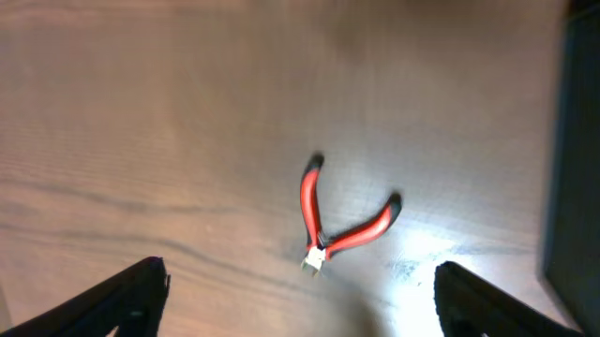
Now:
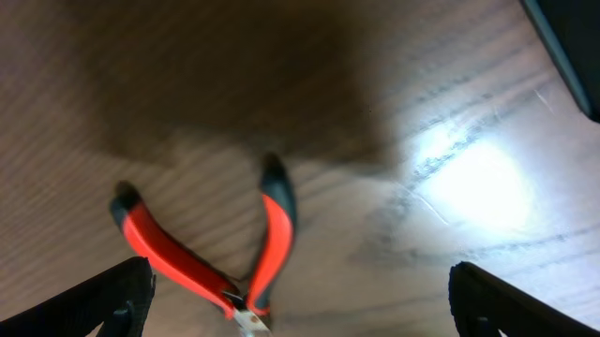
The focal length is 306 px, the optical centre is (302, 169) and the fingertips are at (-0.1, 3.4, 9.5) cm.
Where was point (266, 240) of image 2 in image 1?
[362, 228]
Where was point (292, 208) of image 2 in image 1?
[391, 222]
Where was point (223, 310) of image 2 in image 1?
[309, 244]
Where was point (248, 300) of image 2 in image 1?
[326, 248]
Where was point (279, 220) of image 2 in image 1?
[380, 223]
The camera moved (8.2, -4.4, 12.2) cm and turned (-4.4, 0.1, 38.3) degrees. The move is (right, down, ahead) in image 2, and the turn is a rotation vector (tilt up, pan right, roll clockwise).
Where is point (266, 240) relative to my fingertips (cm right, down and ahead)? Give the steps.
In image 1: (362, 228)
Lens distortion: small
With the camera's turn undone = (362, 228) rotated by (4.4, -0.1, -38.3) degrees = (377, 156)
Parallax in x = 377 - 266 = 111 px
Pixels from centre = 377 - 302 = 75 px
Depth = (focal length * move right - pixels from centre * move ahead) / parallax = (306 * 8.2 - 75 * 12.2) / 111 = (2509.2 - 915) / 111 = 1594.2 / 111 = 14.4 cm
Right of the camera = (x - centre x) * depth / focal length = (266 - 302) * 14.4 / 306 = -1.7 cm
Down from the camera = (y - centre y) * depth / focal length = (240 - 169) * 14.4 / 306 = 3.3 cm
Offset = (right, down, depth) - fingertips = (-1.7, 3.3, 14.4) - (-0.1, 3.4, 9.5) = (-1.6, -0.1, 4.9) cm
Between the fingers? no
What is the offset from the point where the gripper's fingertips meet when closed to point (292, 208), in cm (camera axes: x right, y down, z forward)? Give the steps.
In image 1: (391, 222)
Lens distortion: small
With the camera's turn undone = (391, 222) rotated by (4.4, -0.1, -38.3) degrees = (396, 134)
Parallax in x = 396 - 292 = 104 px
Pixels from centre = 396 - 302 = 94 px
Depth = (focal length * move right - pixels from centre * move ahead) / parallax = (306 * 8.2 - 94 * 12.2) / 104 = (2509.2 - 1146.8) / 104 = 1362.4 / 104 = 13.1 cm
Right of the camera = (x - centre x) * depth / focal length = (292 - 302) * 13.1 / 306 = -0.4 cm
Down from the camera = (y - centre y) * depth / focal length = (208 - 169) * 13.1 / 306 = 1.7 cm
Offset = (right, down, depth) - fingertips = (-0.4, 1.7, 13.1) - (-0.1, 3.4, 9.5) = (-0.3, -1.7, 3.6) cm
Between the fingers? no
